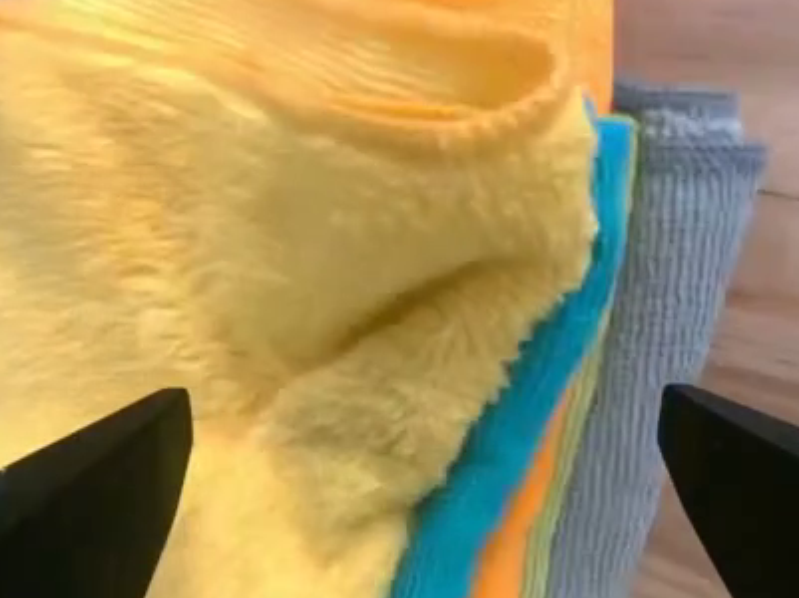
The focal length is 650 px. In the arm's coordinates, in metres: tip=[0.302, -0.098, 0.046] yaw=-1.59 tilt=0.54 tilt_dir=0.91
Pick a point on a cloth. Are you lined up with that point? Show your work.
Cloth: pixel (463, 509)
Where the gripper would land: (475, 389)
Gap right in the picture ≈ -0.003 m
Gap up in the picture ≈ -0.028 m
Picture right, in the arm's axes = (cos(yaw), sin(yaw)) = (cos(-1.59), sin(-1.59)) = (-0.019, -1.000)
Picture up, in the arm's axes = (-sin(yaw), cos(yaw)) = (1.000, -0.019)
Move = gap right × picture right + gap up × picture up = -0.003 × (-0.019, -1.000) + (-0.028) × (1.000, -0.019) = (-0.028, 0.004) m
New position = tip + move = (0.302, -0.098) + (-0.028, 0.004) = (0.274, -0.094) m
Length of the move = √((-0.028)² + 0.004²) = 0.028 m
Lined up (within 0.02 m)? 0.028 ≥ 0.02, so no
